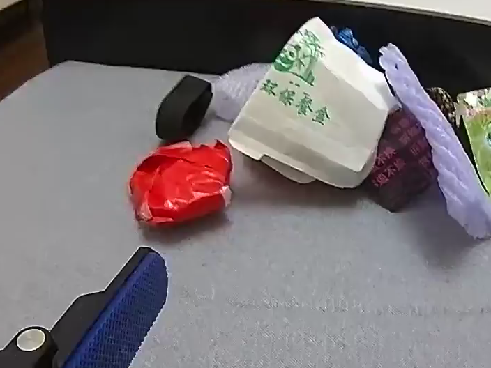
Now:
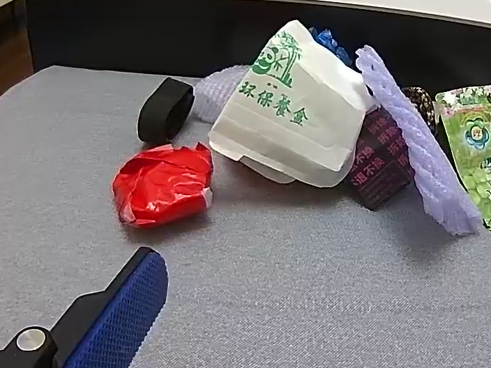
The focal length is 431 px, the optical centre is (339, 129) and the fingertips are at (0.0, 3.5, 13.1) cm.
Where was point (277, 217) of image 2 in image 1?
[297, 217]
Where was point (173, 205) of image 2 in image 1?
[191, 203]
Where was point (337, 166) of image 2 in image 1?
[358, 166]
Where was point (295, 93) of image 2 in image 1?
[317, 91]
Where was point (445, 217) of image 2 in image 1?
[467, 219]
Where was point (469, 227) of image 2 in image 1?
[490, 230]
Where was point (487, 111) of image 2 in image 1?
out of view
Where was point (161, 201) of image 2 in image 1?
[179, 199]
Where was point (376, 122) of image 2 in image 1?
[398, 122]
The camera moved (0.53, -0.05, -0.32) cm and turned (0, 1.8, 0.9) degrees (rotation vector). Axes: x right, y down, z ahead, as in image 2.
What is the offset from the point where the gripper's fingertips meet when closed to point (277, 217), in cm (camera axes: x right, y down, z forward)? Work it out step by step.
Same point in image 1: (297, 217)
Lens distortion: small
Without the rotation = (297, 217) rotated by (0, -1.8, -0.9) degrees = (285, 218)
Parallax in x = 285 − 277 = 8 px, too small to triangulate
Depth by eye ≈ 28.9 cm
Right of the camera = (x − centre x) × depth ÷ focal length = (277 − 339) × 28.9 ÷ 431 = -4.2 cm
Down from the camera = (y − centre y) × depth ÷ focal length = (217 − 129) × 28.9 ÷ 431 = 5.9 cm
Offset = (right, down, depth) − fingertips = (-4.2, 5.9, 28.9) − (0.0, 3.5, 13.1) = (-4.2, 2.4, 15.8) cm
Is that point where the fingertips would close? no
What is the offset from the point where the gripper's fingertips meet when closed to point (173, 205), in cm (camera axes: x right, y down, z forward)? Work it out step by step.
Same point in image 1: (191, 203)
Lens distortion: too large to triangulate
Depth by eye ≈ 25.1 cm
Right of the camera ≈ -10.4 cm
Down from the camera ≈ 4.7 cm
Offset = (right, down, depth) − fingertips = (-10.4, 4.7, 25.1) − (0.0, 3.5, 13.1) = (-10.4, 1.2, 12.0) cm
Is that point where the fingertips would close? no
